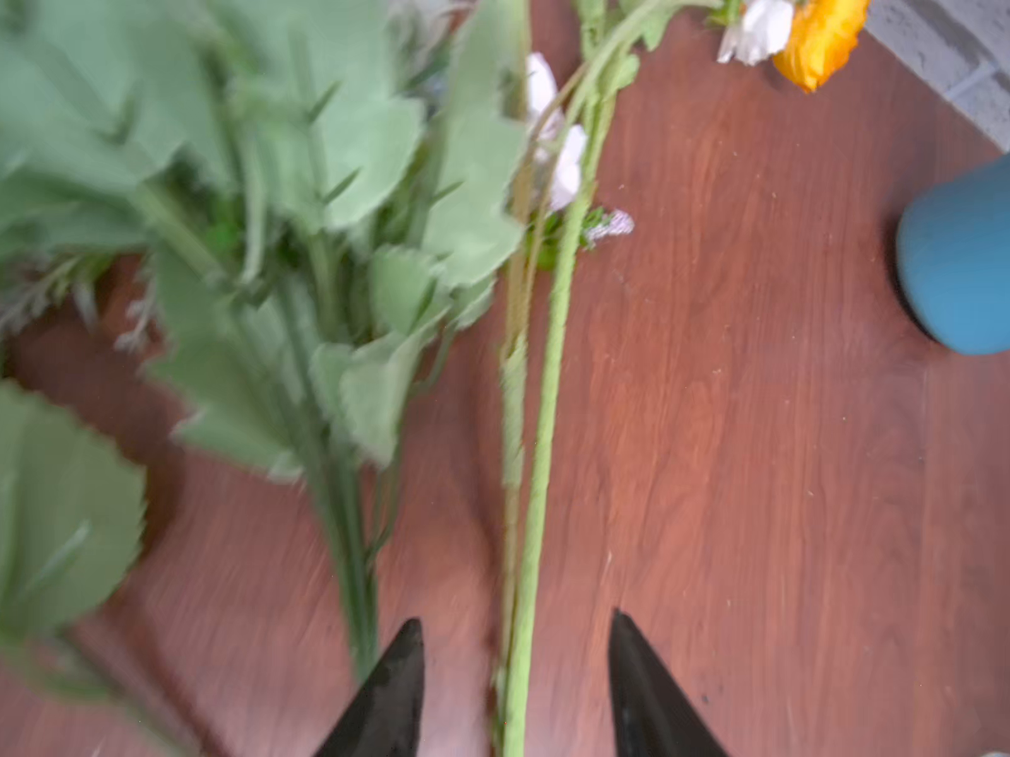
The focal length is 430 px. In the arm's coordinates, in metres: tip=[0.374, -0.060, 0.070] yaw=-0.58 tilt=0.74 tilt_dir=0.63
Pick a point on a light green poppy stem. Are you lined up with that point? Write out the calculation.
Light green poppy stem: at (536, 499)
Where the gripper would land if lowered straight down: (462, 588)
Offset right in the image ≈ 0.020 m
Offset up in the image ≈ 0.028 m
Image right, in the arm's axes = (cos(yaw), sin(yaw)) = (cos(-0.58), sin(-0.58)) = (0.836, -0.548)
Image up, in the arm's axes = (-sin(yaw), cos(yaw)) = (0.548, 0.836)
Move = offset right * image right + offset up * image up = 0.020 * (0.836, -0.548) + 0.028 * (0.548, 0.836) = (0.032, 0.012) m
Goal = tip + move = (0.374, -0.060) + (0.032, 0.012) = (0.406, -0.048) m
Distance to move = sqrt(0.032^2 + 0.012^2) = 0.034 m
Lined up (within 0.02 m)? 0.034 >= 0.02, so no
